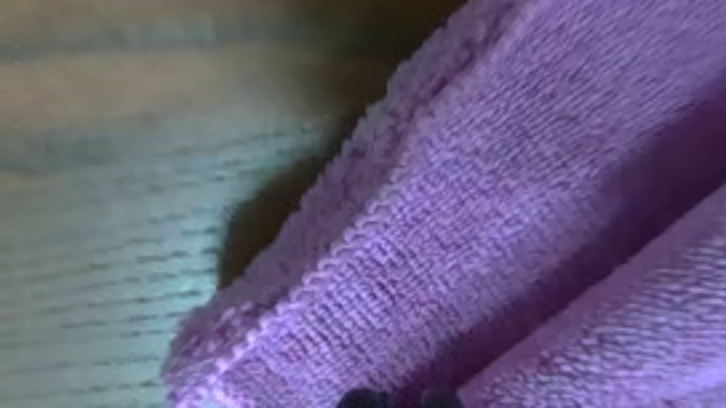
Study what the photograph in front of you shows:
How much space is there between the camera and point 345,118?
0.144 metres

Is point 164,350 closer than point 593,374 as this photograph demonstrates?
No

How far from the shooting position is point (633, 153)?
13.7cm

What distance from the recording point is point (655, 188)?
0.456 feet

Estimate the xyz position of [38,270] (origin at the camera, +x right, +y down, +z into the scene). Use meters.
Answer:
(-0.057, 0.011, 0.157)

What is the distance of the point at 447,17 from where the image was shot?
0.137 metres

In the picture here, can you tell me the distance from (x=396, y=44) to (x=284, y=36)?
0.018 m

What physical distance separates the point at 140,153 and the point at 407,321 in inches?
2.10

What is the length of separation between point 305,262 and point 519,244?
0.035 metres

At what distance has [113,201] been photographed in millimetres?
152

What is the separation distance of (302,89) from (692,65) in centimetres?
6.2

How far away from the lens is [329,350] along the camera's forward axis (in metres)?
0.150

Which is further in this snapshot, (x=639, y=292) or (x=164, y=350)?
(x=164, y=350)

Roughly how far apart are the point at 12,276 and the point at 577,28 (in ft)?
0.350

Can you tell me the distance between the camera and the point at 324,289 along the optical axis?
0.469ft

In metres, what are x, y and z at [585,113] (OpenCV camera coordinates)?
(0.035, -0.014, 0.134)

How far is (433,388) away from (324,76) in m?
0.057

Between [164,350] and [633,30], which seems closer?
[633,30]

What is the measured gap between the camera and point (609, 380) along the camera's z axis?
0.457ft

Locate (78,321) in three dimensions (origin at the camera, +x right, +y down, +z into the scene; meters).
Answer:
(-0.051, 0.021, 0.159)

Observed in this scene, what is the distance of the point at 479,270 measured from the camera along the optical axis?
5.69 inches
